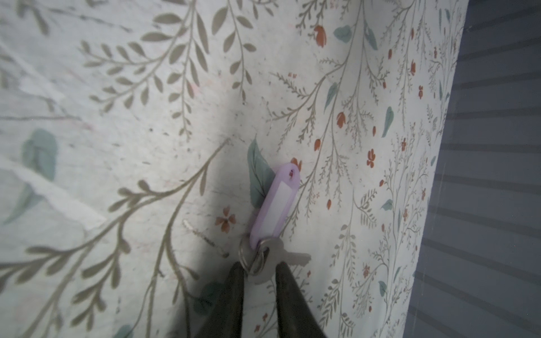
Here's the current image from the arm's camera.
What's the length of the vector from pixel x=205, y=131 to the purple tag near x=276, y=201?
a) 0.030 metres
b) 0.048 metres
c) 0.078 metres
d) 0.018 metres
b

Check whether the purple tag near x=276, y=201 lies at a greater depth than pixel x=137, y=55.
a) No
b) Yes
b

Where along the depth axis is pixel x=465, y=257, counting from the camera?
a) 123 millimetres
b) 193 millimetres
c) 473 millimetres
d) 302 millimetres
d

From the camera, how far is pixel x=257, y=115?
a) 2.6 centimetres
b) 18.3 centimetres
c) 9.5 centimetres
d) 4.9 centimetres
c

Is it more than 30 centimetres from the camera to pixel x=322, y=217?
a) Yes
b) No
b

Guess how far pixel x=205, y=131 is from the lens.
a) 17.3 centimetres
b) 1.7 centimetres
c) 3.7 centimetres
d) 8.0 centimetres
d

